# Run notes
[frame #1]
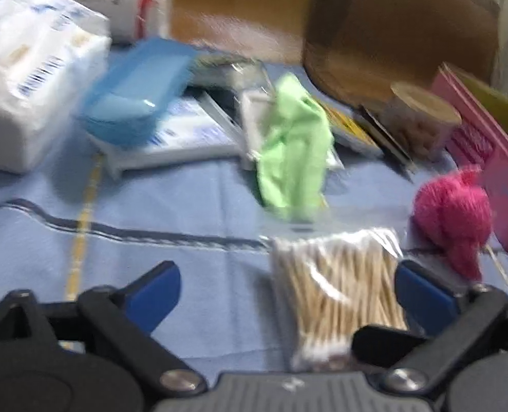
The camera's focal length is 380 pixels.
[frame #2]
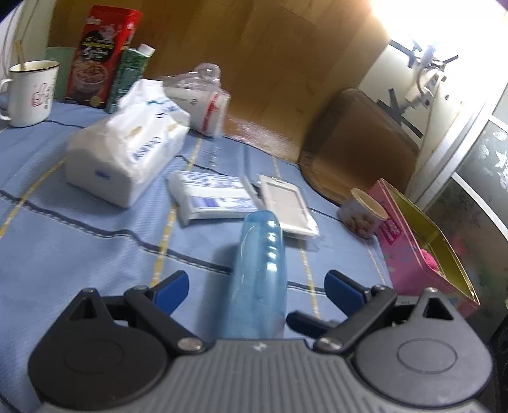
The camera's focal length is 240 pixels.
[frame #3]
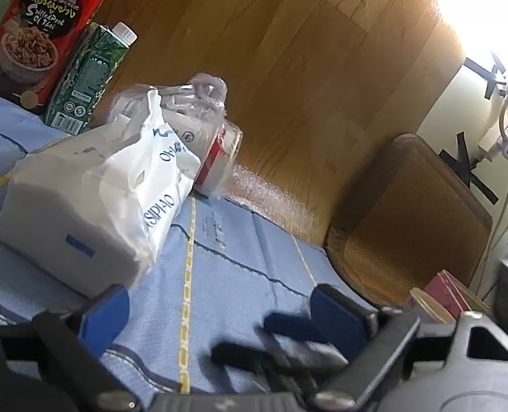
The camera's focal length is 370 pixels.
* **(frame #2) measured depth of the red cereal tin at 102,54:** 25.4 cm
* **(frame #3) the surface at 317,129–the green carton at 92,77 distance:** 33.8 cm
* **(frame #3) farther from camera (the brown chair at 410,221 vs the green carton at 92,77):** The brown chair
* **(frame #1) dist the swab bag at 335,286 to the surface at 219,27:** 44.2 cm
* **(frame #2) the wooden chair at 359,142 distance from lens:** 55.1 cm
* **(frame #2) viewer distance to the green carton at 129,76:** 30.1 cm
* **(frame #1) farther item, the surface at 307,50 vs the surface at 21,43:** The surface at 307,50
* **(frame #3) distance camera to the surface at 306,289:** 37.9 cm
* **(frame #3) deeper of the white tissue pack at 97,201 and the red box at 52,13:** The red box
